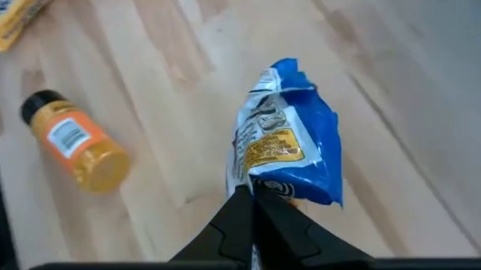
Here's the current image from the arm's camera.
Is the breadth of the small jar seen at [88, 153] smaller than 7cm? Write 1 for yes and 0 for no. 1
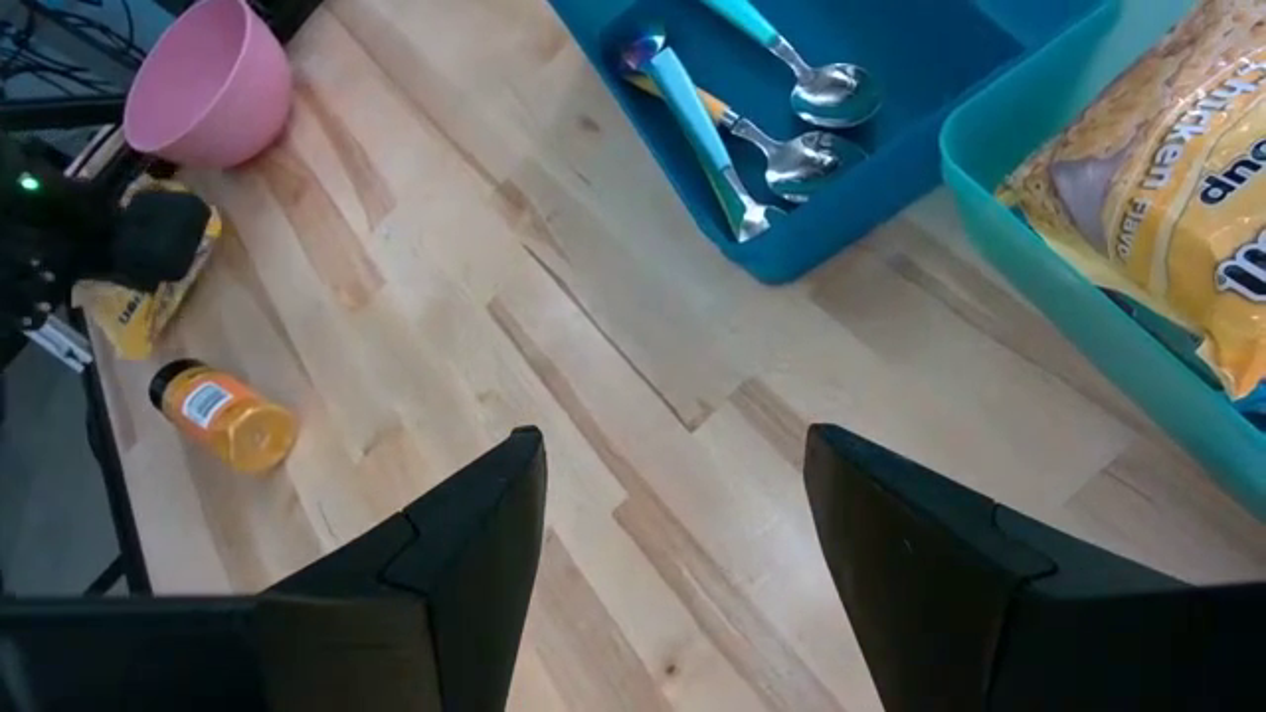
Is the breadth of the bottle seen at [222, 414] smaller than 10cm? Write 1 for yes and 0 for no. 1
